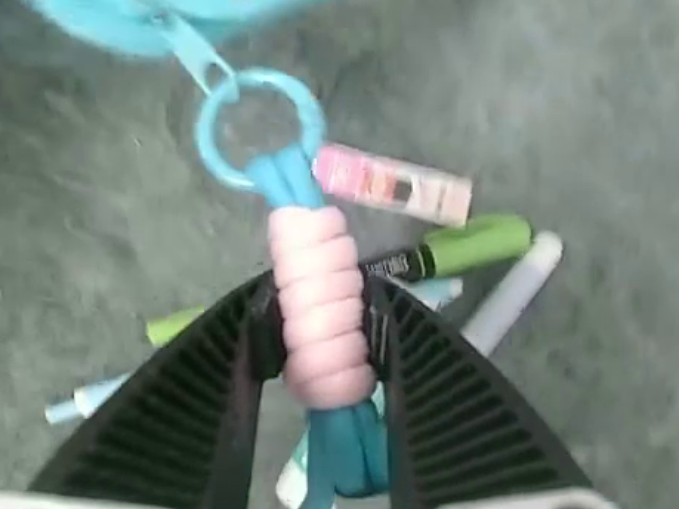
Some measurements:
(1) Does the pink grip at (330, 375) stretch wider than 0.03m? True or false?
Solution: false
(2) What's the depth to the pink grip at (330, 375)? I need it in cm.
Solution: 12.2cm
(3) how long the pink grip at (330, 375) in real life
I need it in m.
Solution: 0.038m
